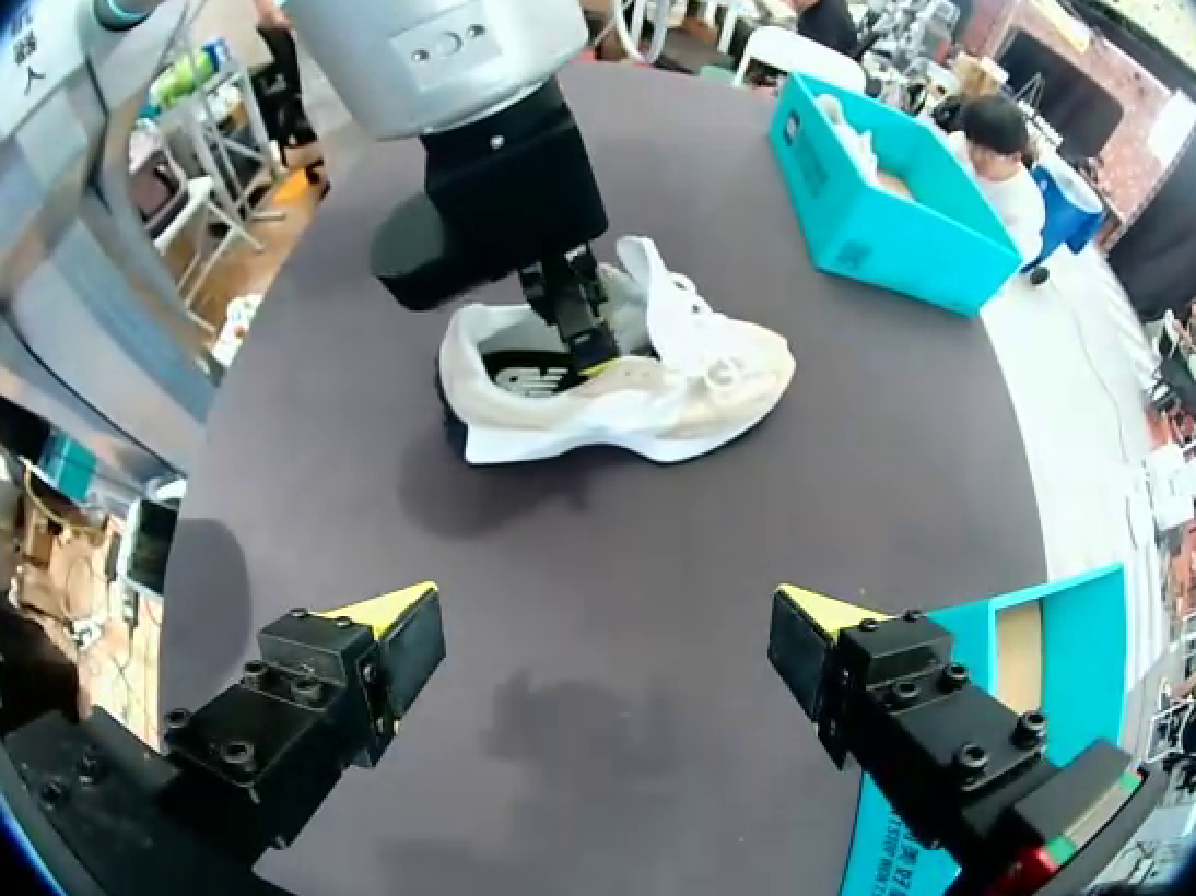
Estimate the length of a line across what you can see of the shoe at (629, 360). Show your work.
Real size ≈ 24.4 cm
Edge pixels: (452, 438), (729, 317)
Apparent size = √((729 − 452)² + (438 − 317)²) = 302 px
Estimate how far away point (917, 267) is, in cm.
46.7
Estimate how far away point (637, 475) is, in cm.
36.6
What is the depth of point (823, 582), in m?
0.341
